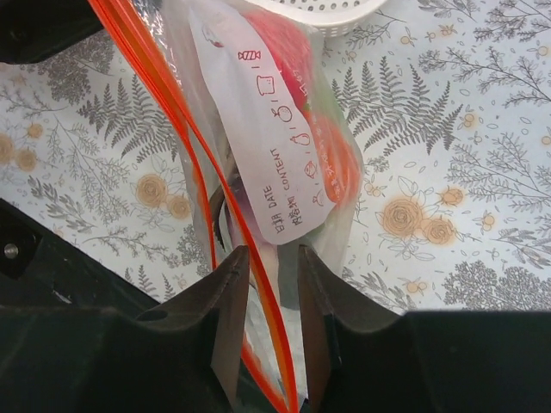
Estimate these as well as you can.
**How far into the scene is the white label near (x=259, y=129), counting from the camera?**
around 150mm

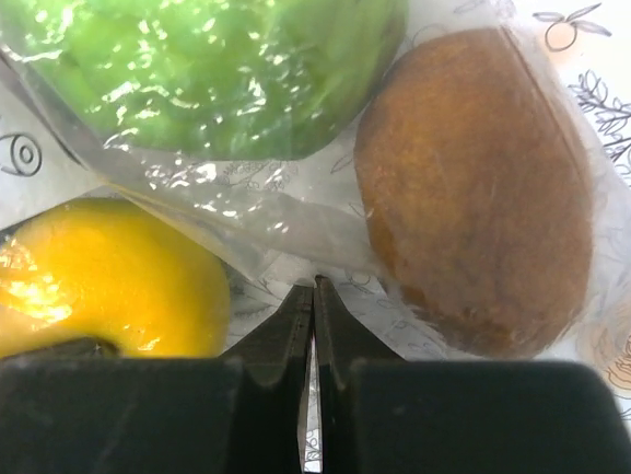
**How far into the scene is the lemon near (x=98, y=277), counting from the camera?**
around 115mm

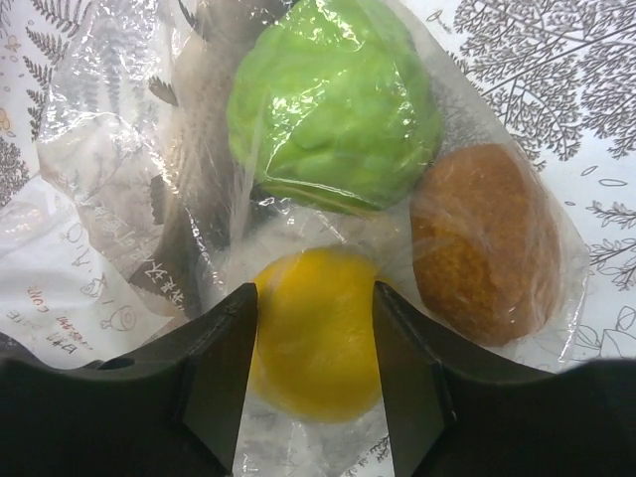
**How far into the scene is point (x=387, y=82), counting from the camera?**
around 137mm

